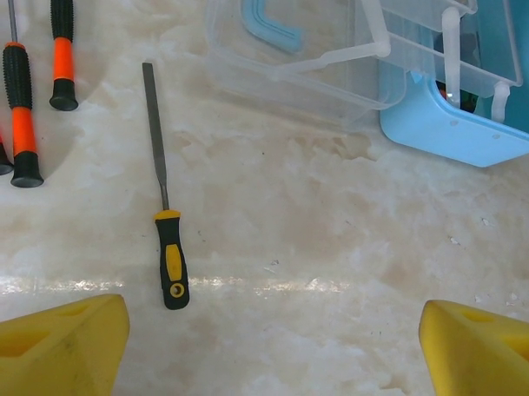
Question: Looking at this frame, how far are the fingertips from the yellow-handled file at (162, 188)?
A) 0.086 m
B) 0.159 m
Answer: B

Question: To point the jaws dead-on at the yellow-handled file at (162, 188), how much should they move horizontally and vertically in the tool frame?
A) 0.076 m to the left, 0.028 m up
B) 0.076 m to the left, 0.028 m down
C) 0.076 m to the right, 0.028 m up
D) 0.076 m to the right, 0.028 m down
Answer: B

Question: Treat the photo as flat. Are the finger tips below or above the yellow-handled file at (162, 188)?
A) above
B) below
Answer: B

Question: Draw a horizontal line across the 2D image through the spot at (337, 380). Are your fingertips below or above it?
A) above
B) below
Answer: A

